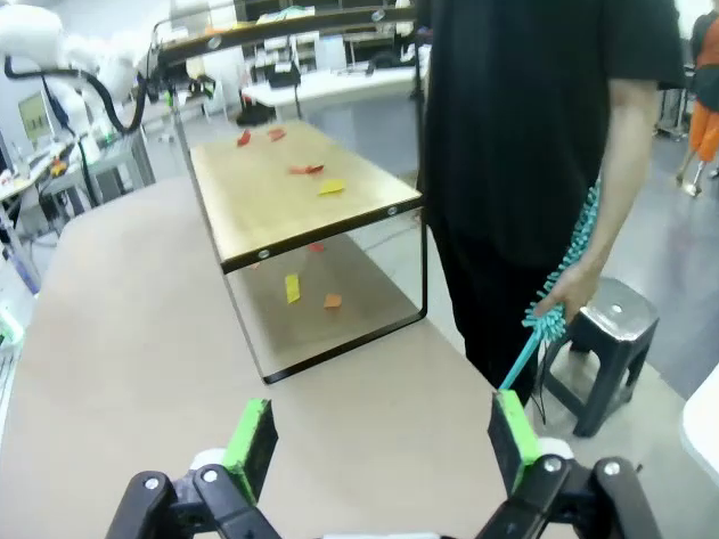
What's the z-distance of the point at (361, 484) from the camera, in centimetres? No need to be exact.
33
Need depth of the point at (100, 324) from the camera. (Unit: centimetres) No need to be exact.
60
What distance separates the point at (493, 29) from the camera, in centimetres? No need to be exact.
46
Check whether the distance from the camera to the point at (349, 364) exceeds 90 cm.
no
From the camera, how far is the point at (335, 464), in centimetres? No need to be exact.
35
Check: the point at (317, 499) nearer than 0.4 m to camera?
yes
